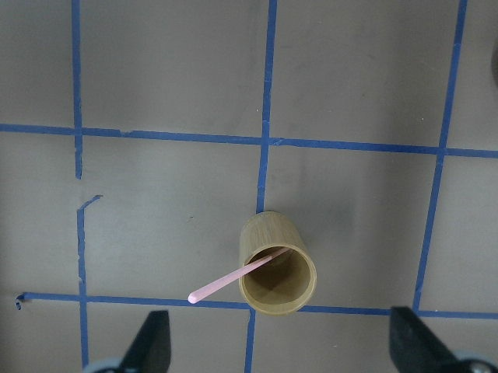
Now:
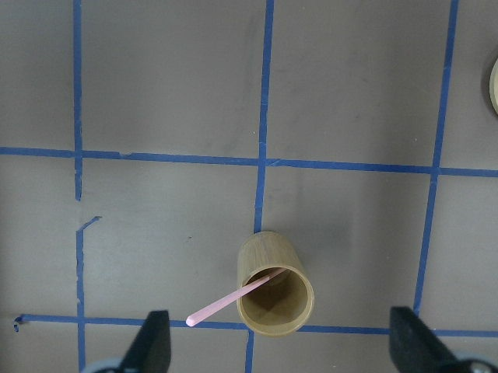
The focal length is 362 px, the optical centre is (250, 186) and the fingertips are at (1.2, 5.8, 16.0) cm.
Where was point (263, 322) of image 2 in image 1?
[265, 301]
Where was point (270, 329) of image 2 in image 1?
[272, 308]
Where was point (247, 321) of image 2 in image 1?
[248, 300]
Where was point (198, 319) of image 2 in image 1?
[200, 296]
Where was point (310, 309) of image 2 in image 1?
[312, 289]
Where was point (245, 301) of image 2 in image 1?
[247, 280]
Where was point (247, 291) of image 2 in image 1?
[249, 269]
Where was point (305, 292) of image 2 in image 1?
[307, 272]
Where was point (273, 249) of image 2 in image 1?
[276, 229]
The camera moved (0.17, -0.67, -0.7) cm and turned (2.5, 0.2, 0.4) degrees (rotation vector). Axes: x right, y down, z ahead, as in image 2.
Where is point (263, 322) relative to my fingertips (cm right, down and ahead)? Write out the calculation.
In image 1: (265, 301)
Lens distortion: small
With the camera's turn undone = (265, 301) rotated by (-2.5, -0.2, -0.4) degrees = (265, 319)
Disparity in y = 319 − 322 = -3 px, too small to triangulate
Depth ≈ 40.6 cm
Right of the camera = (x − centre x) × depth / focal length = (263 − 250) × 40.6 / 362 = 1.5 cm
Down from the camera = (y − centre y) × depth / focal length = (322 − 186) × 40.6 / 362 = 15.3 cm
From the fingertips = (right, down, depth) − fingertips = (1.5, 15.3, 40.6) − (1.2, 5.8, 16.0) = (0.3, 9.5, 24.6) cm
Between the fingers? no
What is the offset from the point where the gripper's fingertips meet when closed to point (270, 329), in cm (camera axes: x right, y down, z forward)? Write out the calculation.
In image 1: (272, 308)
Lens distortion: small
With the camera's turn undone = (272, 308) rotated by (-2.5, -0.2, -0.4) degrees = (272, 326)
Disparity in y = 326 − 329 = -3 px, too small to triangulate
Depth ≈ 39.6 cm
Right of the camera = (x − centre x) × depth / focal length = (270 − 250) × 39.6 / 362 = 2.2 cm
Down from the camera = (y − centre y) × depth / focal length = (329 − 186) × 39.6 / 362 = 15.6 cm
From the fingertips = (right, down, depth) − fingertips = (2.2, 15.6, 39.6) − (1.2, 5.8, 16.0) = (1.0, 9.8, 23.6) cm
Between the fingers? no
